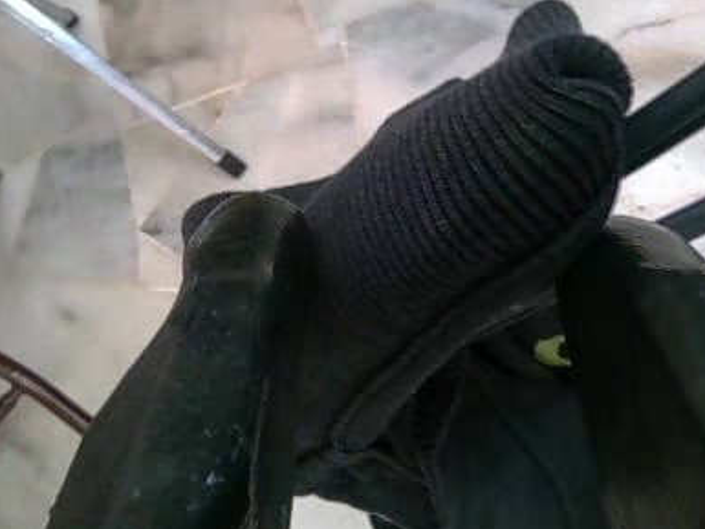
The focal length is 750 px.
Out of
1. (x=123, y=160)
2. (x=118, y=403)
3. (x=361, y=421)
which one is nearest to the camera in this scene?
(x=118, y=403)

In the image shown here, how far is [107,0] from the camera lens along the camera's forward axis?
3.776ft

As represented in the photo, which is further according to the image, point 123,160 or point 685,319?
point 123,160

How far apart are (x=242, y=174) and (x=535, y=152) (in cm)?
89.3

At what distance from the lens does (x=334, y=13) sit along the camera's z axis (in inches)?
37.85

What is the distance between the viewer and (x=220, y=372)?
62mm

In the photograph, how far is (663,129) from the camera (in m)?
0.082

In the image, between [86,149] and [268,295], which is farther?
[86,149]

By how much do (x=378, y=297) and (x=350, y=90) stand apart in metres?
0.857

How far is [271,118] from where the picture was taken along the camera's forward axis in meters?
0.955

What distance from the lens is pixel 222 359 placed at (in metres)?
0.063

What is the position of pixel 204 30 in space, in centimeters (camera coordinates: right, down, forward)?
(-21.4, -33.6, 104.9)

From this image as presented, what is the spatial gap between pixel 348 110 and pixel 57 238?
1.470 ft

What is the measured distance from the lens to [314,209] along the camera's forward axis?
9.9 cm

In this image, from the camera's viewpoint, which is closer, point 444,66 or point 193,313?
point 193,313

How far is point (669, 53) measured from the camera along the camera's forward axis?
2.520 feet

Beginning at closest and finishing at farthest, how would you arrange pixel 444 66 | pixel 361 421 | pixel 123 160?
pixel 361 421 → pixel 444 66 → pixel 123 160

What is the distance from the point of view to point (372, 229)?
0.087 m

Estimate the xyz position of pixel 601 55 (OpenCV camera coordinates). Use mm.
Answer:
(26, -21, 74)

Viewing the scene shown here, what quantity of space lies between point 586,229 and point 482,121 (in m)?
0.016

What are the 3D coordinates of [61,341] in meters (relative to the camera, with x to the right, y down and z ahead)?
(-0.375, 0.097, 0.981)

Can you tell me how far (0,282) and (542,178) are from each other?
1.105m

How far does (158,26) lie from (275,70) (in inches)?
9.37
